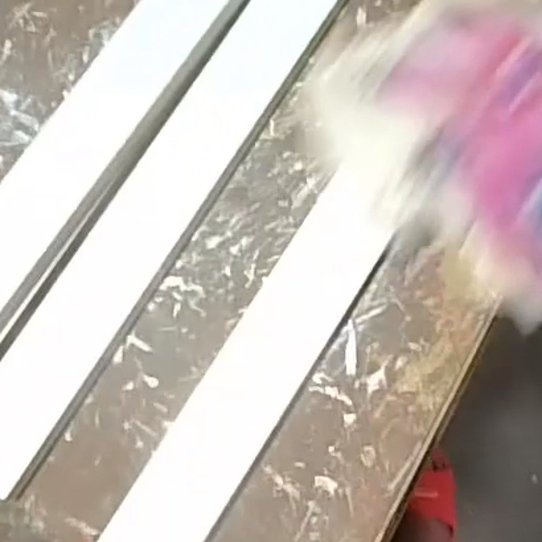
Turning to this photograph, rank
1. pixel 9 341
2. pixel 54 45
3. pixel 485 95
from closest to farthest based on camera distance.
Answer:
pixel 485 95
pixel 9 341
pixel 54 45

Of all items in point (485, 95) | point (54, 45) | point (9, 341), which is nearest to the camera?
point (485, 95)

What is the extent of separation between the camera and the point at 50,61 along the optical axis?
0.434 m

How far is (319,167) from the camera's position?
0.411 metres

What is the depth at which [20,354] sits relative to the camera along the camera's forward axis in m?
0.387

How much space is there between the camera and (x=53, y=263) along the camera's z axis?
386mm

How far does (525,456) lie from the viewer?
1.287 m

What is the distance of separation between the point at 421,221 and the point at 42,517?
0.230 meters

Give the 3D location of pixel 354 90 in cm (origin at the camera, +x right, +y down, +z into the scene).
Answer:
(4.0, -8.5, 36.9)

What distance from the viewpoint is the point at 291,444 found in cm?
38.2

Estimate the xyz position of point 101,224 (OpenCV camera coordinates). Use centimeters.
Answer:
(-8.7, -2.4, 40.1)

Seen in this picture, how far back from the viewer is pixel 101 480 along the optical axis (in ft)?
1.260

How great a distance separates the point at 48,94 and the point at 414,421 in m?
0.260

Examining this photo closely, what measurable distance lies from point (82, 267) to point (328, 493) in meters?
0.163

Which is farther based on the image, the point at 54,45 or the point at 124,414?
the point at 54,45

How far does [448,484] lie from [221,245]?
94.8 cm

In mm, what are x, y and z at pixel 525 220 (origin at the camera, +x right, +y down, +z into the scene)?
(112, -23, 349)

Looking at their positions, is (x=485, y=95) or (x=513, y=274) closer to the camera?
(x=485, y=95)

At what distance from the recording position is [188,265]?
0.404 meters

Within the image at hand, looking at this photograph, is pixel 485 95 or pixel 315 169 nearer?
pixel 485 95

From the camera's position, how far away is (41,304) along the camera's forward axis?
0.390 meters

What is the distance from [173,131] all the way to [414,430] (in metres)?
0.198

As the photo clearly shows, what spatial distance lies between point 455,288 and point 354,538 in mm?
128
